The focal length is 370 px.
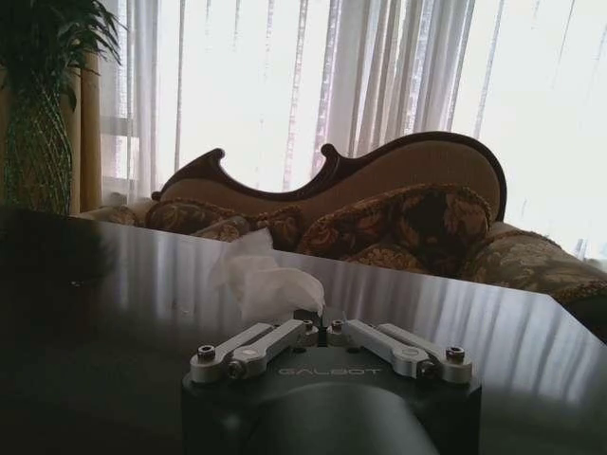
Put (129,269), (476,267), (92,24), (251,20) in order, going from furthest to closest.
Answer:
(251,20) > (92,24) > (476,267) > (129,269)

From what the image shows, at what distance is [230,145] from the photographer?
238.2 cm

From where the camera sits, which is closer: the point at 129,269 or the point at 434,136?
the point at 129,269

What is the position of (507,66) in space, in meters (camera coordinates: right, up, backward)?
(1.147, 0.901, -2.026)

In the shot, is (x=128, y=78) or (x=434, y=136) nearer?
(x=434, y=136)

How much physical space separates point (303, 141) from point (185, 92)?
0.84 meters

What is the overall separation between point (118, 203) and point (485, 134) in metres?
2.47

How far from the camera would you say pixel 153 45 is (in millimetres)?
2366

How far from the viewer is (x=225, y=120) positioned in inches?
93.41

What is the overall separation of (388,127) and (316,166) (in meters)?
0.48

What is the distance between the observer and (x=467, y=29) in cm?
203.2

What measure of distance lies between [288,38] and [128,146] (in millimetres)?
1306

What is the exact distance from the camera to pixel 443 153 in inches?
62.33

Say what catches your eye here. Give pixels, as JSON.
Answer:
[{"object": "crumpled white tissue wad", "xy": [263, 279]}]

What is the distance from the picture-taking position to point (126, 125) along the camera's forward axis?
253.7 centimetres

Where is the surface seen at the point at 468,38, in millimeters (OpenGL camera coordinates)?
(933, 1064, -2038)

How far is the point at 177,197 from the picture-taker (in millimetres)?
1830

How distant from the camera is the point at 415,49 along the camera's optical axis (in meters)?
2.10
